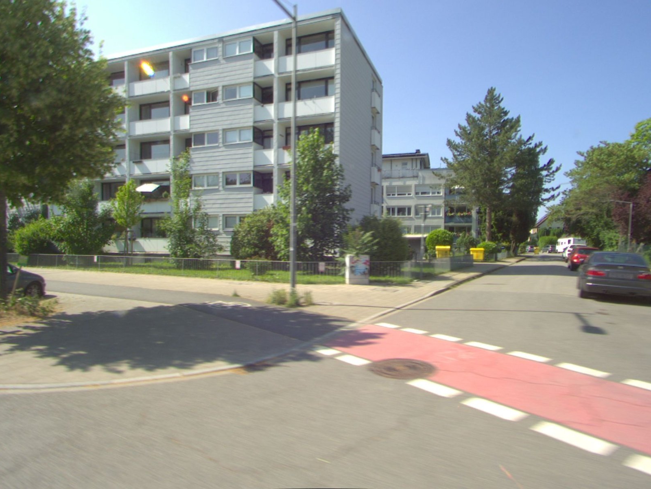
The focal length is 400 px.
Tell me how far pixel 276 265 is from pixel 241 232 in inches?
103

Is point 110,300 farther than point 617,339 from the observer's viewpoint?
Yes

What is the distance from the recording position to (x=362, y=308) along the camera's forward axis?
31.0 feet

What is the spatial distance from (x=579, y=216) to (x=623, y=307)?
1417 inches

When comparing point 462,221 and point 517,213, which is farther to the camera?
point 462,221

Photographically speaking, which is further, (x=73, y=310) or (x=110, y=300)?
(x=110, y=300)

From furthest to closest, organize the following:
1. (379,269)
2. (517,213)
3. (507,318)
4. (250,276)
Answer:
(517,213) → (379,269) → (250,276) → (507,318)

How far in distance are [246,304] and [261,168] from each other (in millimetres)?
16573

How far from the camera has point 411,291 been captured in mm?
12713

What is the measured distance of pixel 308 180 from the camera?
17445mm

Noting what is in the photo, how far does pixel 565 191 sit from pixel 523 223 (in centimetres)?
1692

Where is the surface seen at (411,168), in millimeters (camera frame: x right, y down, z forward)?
(12127, -10271, 56295)

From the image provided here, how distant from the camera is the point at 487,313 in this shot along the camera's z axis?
29.5 feet

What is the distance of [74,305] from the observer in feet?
30.6

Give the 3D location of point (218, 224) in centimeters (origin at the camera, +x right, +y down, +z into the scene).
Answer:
(-705, -124, 2626)

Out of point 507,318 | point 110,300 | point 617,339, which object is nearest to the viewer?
point 617,339

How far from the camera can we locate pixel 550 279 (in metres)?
18.1

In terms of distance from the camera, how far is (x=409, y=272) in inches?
631

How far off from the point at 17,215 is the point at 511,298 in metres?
35.3

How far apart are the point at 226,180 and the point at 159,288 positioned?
562 inches

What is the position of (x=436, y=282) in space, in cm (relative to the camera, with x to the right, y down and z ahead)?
(430, 142, 1554)

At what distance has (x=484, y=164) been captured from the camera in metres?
42.4

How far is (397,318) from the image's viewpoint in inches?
329
